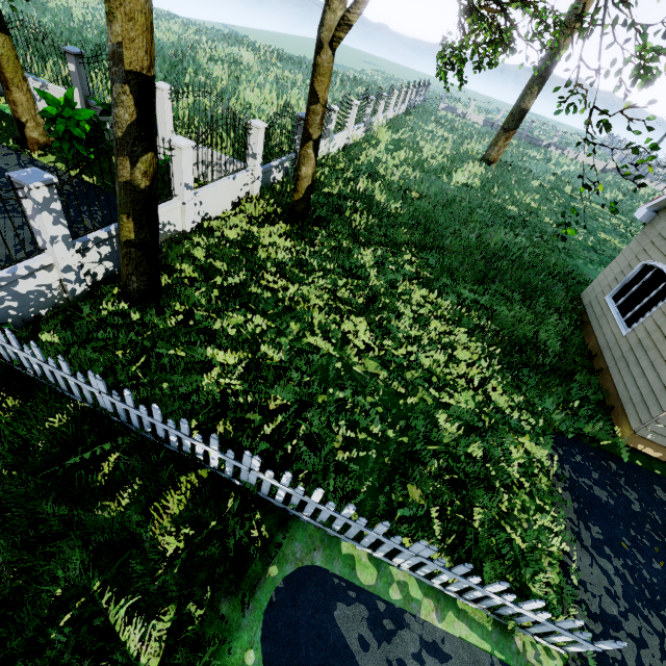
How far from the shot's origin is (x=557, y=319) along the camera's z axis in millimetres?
10414

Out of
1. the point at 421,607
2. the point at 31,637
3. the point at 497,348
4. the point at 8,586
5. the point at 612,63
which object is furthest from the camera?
the point at 497,348

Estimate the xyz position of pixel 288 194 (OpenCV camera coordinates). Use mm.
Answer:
(-1579, -4961, 11891)

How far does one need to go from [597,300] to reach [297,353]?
32.4 ft

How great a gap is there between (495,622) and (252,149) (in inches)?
474

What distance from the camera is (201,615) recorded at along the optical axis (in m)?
3.96

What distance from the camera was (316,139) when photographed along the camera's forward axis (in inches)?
348

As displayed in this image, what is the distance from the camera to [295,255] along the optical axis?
361 inches

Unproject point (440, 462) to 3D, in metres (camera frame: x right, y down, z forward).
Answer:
(1.84, 2.21, 5.69)

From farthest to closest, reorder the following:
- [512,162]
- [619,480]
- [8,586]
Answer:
[512,162] → [619,480] → [8,586]

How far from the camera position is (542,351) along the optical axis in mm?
8898

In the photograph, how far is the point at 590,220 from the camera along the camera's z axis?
67.8 ft

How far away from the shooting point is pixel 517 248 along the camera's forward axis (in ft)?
44.4

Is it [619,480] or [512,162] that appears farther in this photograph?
[512,162]

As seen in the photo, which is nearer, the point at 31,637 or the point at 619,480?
the point at 31,637

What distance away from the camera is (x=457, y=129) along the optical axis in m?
30.5

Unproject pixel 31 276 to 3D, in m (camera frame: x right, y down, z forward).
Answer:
(-5.12, -0.96, 5.66)

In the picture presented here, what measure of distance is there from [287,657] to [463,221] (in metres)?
14.0

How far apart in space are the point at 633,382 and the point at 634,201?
93.7 feet

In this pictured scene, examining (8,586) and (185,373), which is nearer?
(8,586)

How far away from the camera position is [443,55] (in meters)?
8.89

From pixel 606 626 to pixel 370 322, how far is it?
20.8 ft

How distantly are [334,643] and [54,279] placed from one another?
724 centimetres
